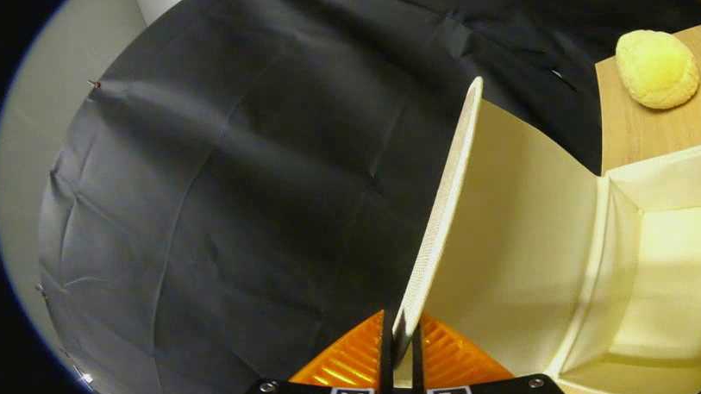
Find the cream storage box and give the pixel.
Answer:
(688, 254)

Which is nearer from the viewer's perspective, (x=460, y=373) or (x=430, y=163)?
(x=460, y=373)

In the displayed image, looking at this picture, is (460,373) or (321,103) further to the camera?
(321,103)

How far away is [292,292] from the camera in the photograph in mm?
578

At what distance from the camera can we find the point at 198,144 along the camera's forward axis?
61.0 centimetres

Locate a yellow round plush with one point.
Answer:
[656, 69]

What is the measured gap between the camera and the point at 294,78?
63.4 centimetres

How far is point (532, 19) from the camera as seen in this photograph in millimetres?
523

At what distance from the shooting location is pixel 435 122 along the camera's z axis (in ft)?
2.14

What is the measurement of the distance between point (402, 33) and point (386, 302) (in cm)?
79.4

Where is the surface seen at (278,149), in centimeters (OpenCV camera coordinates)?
(-16.5, -12.0, 61.3)

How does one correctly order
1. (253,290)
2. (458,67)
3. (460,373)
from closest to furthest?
(460,373), (253,290), (458,67)

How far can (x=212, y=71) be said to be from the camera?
0.62 meters

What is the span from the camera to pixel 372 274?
59.7 centimetres

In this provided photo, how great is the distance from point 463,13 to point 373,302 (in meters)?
0.91

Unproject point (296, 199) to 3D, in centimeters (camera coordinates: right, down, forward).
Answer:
(-11.8, 0.6, 60.5)

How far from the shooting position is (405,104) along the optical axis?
0.65 metres

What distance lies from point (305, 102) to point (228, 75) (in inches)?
9.44

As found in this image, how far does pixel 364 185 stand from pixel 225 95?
437 millimetres
